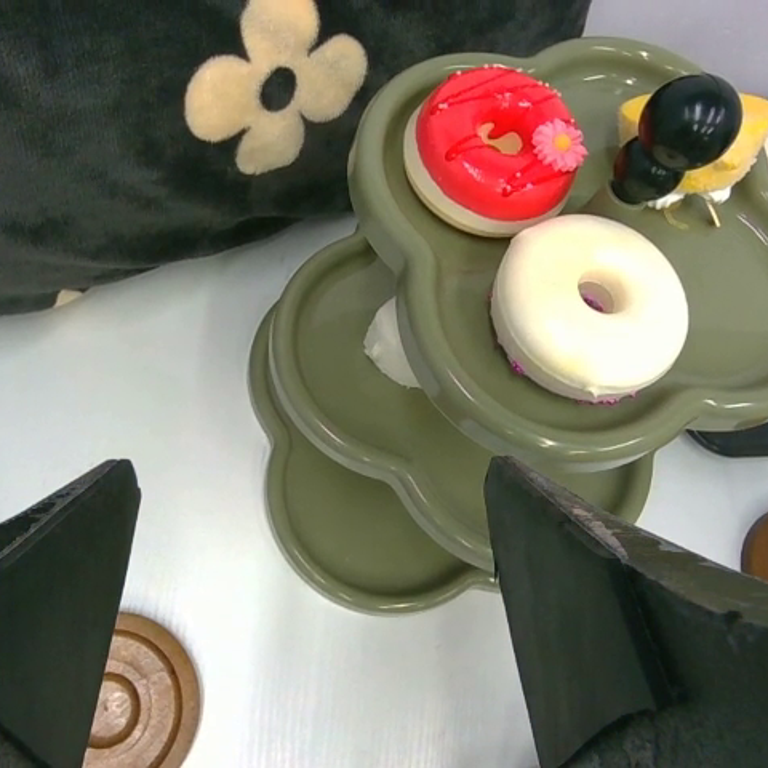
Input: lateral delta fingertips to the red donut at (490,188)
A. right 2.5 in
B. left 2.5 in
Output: A
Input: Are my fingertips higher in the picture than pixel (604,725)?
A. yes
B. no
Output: A
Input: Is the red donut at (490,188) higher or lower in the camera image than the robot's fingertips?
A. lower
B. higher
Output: B
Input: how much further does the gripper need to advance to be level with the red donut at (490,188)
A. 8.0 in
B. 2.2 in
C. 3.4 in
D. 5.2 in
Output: D
